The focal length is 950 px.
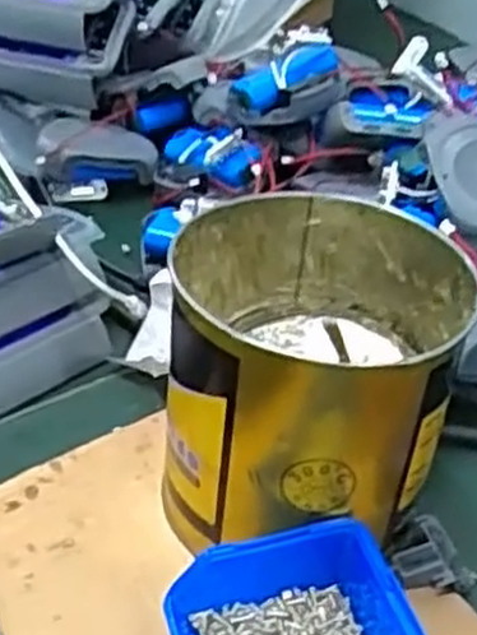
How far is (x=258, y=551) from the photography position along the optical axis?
0.359m

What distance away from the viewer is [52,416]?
482 mm

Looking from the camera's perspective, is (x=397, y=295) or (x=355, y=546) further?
(x=397, y=295)

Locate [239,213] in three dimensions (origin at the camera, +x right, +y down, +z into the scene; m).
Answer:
(0.000, -0.043, 0.412)

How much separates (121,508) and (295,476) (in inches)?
4.17

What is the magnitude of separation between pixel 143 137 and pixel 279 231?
0.820 feet

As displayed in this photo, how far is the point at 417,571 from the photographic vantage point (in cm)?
39.5

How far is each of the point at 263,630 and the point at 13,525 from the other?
0.411 ft

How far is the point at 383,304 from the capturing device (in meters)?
0.436

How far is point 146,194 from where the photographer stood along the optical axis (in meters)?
0.631

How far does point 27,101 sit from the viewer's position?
0.681m

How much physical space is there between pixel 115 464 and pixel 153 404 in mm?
49

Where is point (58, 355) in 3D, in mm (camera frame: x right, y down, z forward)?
(-93, 20, 494)

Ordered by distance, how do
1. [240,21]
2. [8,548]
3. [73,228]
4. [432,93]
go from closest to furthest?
[8,548] < [73,228] < [432,93] < [240,21]

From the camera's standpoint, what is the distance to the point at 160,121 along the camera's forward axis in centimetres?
67.6

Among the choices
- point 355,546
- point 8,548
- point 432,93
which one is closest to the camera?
point 355,546

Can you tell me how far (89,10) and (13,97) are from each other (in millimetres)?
95

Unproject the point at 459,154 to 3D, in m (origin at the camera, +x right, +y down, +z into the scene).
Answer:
(0.127, -0.092, 0.556)

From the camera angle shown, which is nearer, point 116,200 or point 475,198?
point 475,198

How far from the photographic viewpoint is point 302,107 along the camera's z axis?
0.618 meters

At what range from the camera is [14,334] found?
0.480 meters

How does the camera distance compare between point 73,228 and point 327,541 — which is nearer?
point 327,541

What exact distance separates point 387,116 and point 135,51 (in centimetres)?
18.0
